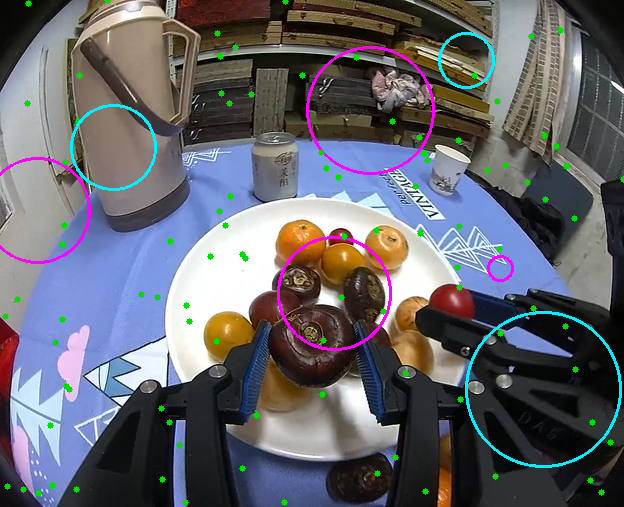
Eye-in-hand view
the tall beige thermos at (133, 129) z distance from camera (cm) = 19.0
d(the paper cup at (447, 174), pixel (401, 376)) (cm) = 41.7
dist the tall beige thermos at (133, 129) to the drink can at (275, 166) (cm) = 19.5
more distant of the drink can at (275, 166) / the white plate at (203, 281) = drink can
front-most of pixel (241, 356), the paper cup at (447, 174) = pixel (241, 356)
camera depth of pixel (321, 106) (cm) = 104.6
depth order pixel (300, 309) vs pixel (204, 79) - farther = pixel (204, 79)
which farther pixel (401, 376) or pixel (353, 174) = pixel (353, 174)
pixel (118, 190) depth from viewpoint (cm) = 23.2
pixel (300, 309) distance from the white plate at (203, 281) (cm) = 12.6
